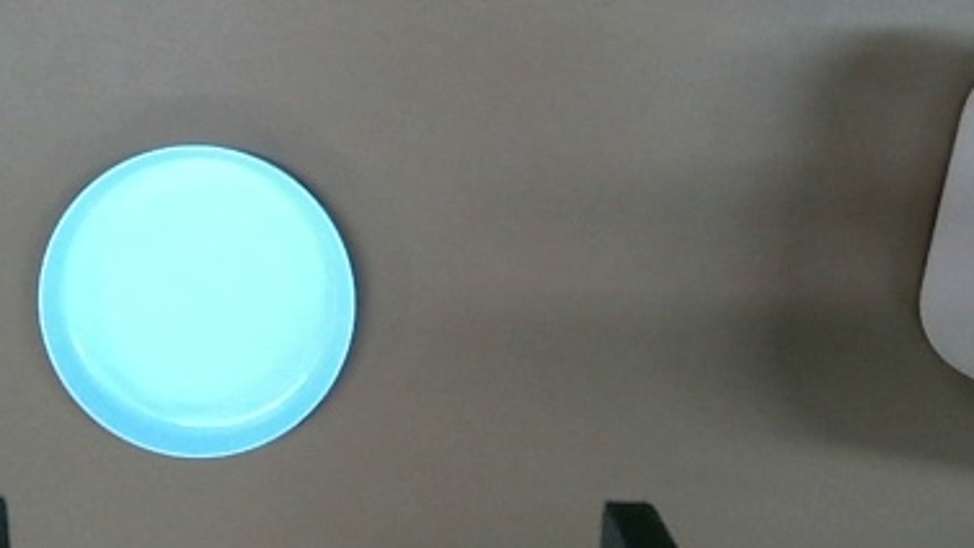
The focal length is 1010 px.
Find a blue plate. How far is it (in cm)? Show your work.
Location: (195, 283)
Opposite edges: (40, 301), (355, 301)
Span in the image = 355 - 40 = 315 px
Actual span: about 18.6 cm
Depth = focal length * actual span / span in the image = 1010 * 18.6 / 315 = 59.6 cm
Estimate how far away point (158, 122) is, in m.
0.60
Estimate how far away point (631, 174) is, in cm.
60.1
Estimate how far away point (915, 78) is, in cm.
59.7
